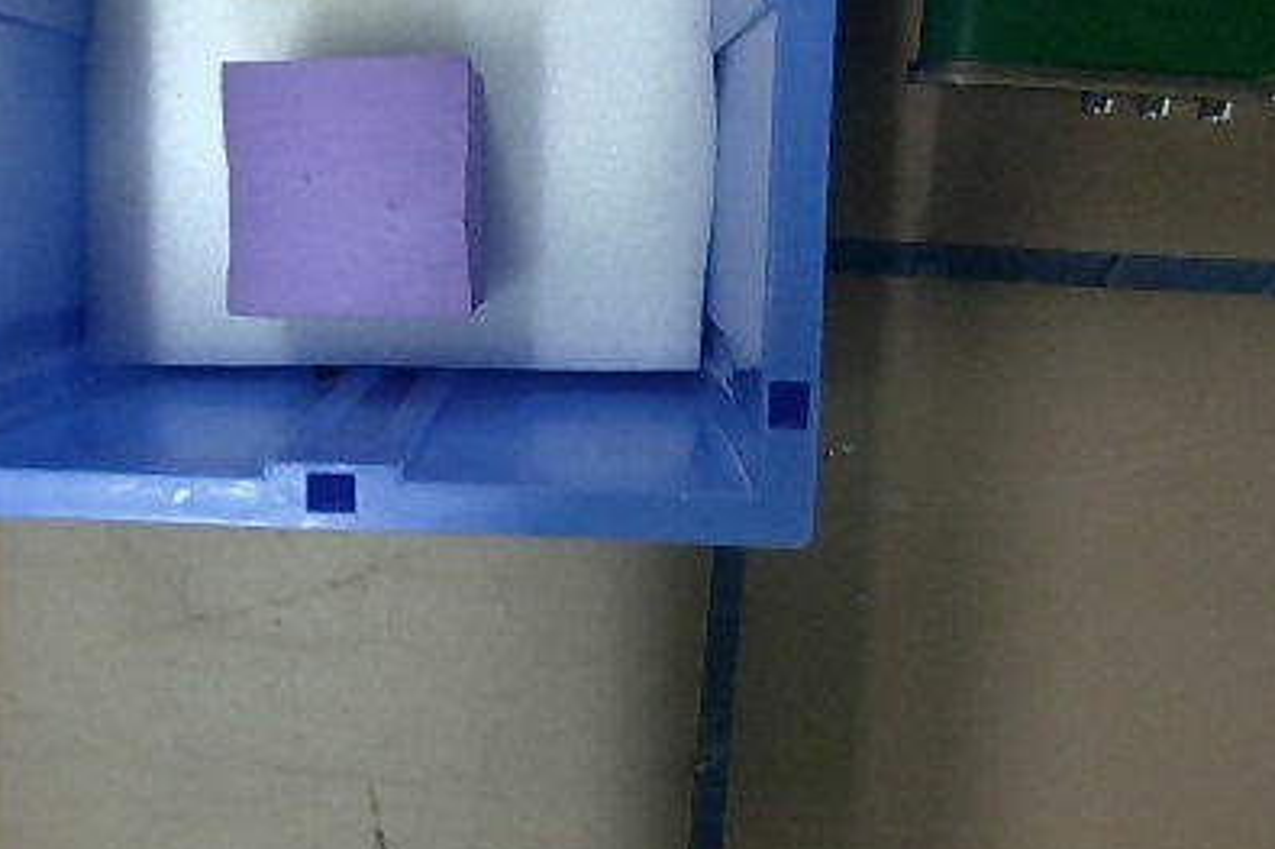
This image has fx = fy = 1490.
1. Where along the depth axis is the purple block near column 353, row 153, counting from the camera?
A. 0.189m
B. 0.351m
B
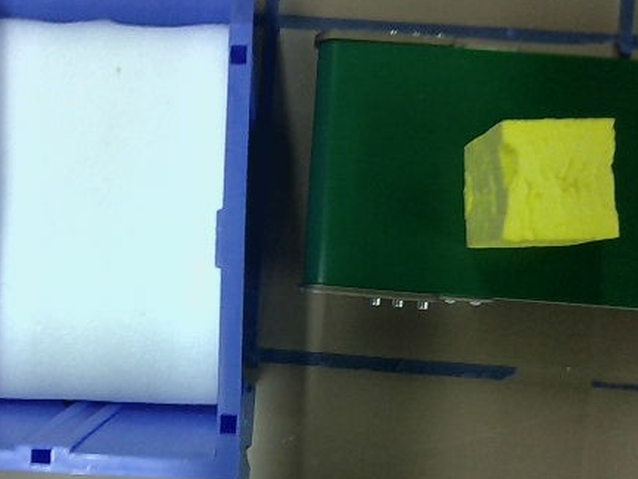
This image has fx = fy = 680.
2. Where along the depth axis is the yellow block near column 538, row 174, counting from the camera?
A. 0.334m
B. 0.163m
A
